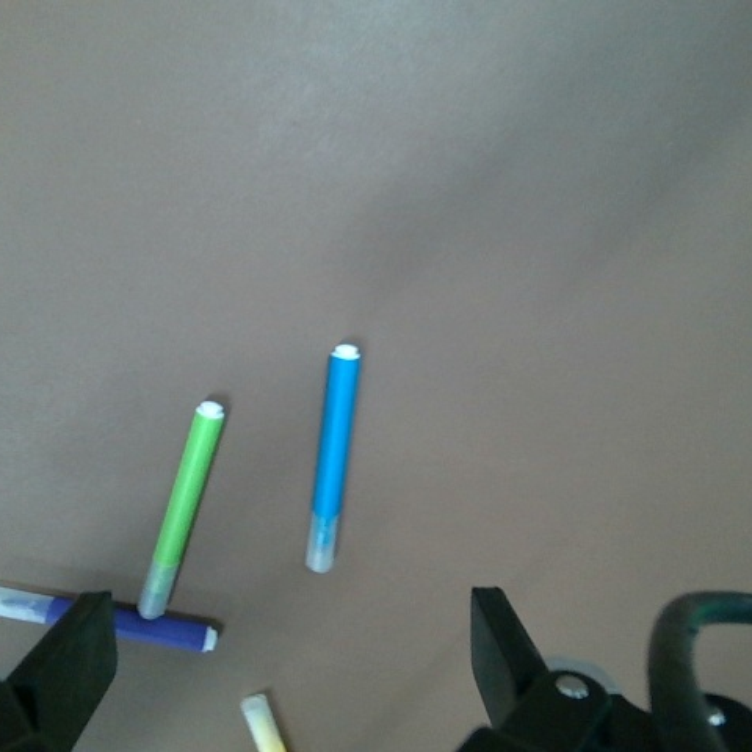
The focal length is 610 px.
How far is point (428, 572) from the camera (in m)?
0.37
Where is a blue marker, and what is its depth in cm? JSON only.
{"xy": [332, 456], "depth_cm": 33.7}
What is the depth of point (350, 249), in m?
0.32
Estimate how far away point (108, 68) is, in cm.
29.4
